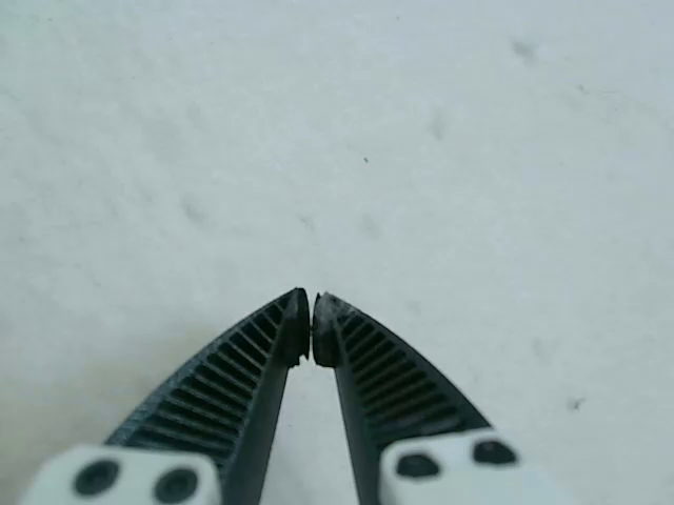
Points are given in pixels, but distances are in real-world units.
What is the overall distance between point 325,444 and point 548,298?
107 millimetres

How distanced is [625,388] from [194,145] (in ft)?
0.64

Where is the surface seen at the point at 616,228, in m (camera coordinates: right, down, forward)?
(0.128, -0.007, 0.216)

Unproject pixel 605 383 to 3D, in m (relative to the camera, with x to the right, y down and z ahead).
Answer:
(0.109, 0.055, 0.190)

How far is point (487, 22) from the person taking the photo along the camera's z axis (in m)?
0.23

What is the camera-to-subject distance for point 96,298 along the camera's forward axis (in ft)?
0.54

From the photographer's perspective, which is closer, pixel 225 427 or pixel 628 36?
pixel 225 427

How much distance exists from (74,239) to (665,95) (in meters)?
0.28

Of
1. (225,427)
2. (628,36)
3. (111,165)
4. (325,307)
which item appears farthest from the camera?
(628,36)

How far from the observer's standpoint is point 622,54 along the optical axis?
250mm

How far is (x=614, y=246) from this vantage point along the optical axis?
212 millimetres

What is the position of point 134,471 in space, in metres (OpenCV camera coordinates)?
(-0.030, 0.035, 0.073)

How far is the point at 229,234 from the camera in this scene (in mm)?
177

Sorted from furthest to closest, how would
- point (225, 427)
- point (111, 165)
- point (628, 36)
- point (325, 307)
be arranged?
1. point (628, 36)
2. point (111, 165)
3. point (325, 307)
4. point (225, 427)

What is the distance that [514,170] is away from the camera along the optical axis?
8.38 inches

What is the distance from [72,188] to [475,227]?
15.7cm

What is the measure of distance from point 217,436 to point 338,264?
0.10m

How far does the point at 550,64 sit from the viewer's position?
0.23 metres

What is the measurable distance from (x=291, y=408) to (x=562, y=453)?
103 millimetres

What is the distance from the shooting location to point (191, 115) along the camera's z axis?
190 mm

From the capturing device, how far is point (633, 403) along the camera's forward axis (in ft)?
0.62

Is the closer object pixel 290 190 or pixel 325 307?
pixel 325 307

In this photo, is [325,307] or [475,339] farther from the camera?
[475,339]
